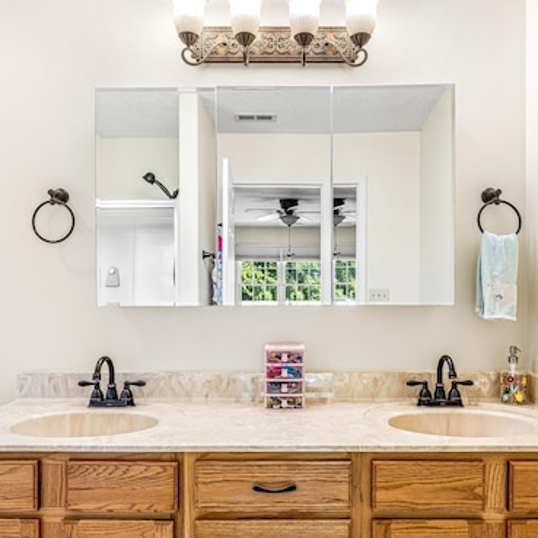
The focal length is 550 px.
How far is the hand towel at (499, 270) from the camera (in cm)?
192.9
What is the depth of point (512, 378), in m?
1.965
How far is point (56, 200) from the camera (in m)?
2.039
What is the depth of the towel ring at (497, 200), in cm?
202.0
